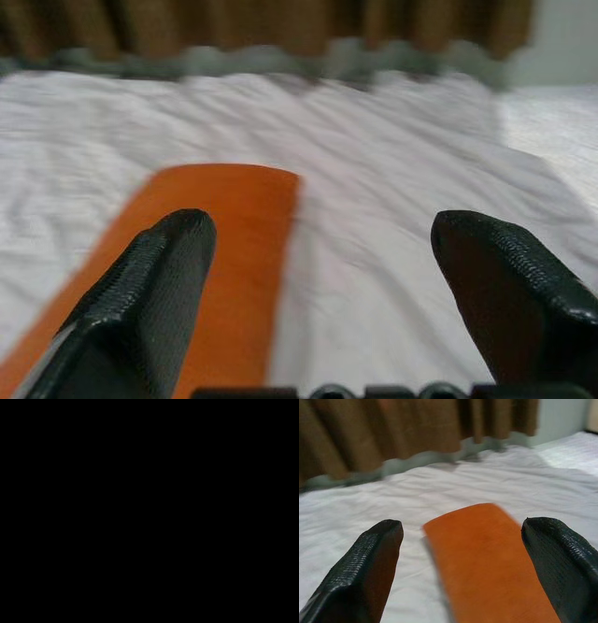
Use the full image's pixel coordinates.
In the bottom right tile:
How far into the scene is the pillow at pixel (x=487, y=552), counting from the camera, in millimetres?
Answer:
347 mm
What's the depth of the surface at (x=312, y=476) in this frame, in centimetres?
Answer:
84.9 cm
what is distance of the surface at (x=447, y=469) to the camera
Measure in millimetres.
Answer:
895 mm
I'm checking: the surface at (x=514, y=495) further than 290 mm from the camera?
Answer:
yes
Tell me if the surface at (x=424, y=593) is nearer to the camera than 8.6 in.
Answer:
no
